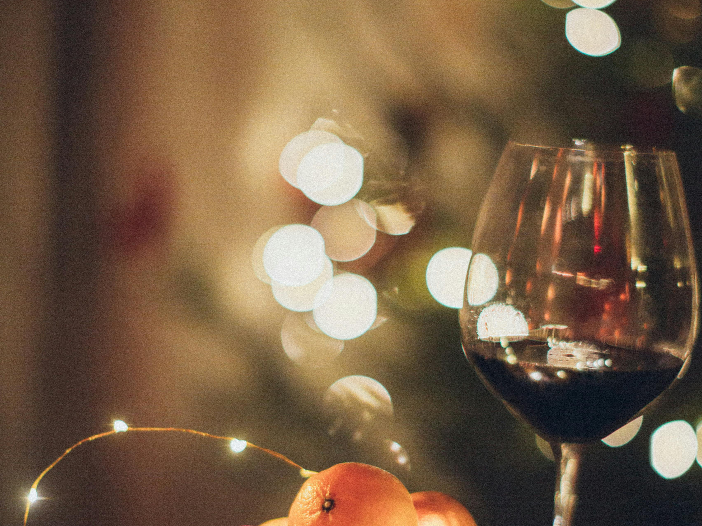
[INFO] real length of the wine glass rim at 595,149: 7.7 cm
[INFO] the wine glass rim at 595,149 distance to camera: 66.4 cm
